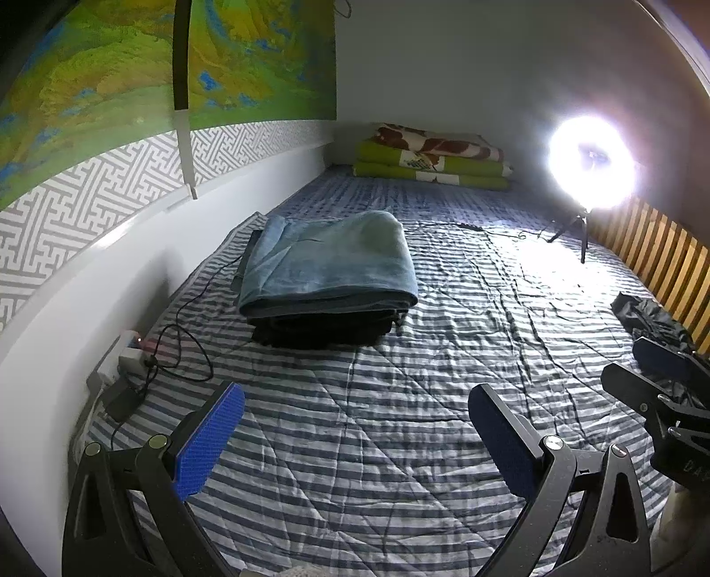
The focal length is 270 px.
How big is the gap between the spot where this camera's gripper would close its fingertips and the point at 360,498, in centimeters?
13.8

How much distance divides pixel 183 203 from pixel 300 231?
207 mm

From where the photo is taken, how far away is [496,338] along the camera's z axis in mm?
315

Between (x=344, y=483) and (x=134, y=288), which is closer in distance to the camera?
(x=344, y=483)

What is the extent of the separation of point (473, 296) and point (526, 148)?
36.08 inches

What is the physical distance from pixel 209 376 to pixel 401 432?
0.719 ft

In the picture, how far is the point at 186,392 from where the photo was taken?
0.874 feet

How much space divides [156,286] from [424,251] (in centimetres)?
44.8

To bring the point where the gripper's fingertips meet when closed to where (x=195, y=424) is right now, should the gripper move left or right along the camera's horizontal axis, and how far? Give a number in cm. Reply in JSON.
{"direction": "left", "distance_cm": 5.1}

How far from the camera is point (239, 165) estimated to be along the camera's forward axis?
1.398ft

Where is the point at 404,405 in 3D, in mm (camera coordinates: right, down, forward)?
(49, 98, 258)

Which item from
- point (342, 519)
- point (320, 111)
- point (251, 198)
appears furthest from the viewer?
point (320, 111)

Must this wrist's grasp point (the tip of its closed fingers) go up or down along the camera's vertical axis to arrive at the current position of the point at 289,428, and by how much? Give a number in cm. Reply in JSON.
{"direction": "down", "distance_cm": 8.1}

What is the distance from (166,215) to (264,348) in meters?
0.254

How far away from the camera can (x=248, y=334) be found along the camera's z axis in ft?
1.089

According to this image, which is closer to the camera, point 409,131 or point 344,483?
point 344,483

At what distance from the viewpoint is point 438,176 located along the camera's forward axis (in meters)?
0.800

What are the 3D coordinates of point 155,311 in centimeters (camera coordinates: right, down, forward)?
(-30.7, 0.9, 34.7)

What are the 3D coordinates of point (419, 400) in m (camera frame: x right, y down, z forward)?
(0.064, 0.093, 0.261)

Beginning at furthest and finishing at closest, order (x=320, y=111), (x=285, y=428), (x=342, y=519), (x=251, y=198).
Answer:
(x=320, y=111) → (x=251, y=198) → (x=285, y=428) → (x=342, y=519)

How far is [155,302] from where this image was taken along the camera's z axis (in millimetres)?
344

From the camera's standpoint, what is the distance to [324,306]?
0.908 ft

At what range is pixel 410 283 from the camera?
0.280 m

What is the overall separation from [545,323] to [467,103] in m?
0.908

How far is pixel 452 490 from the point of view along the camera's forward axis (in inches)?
7.42

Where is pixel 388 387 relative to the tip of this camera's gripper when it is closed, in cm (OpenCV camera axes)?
(3.4, 4.8, 14.3)

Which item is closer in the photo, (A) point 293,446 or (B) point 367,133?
(A) point 293,446
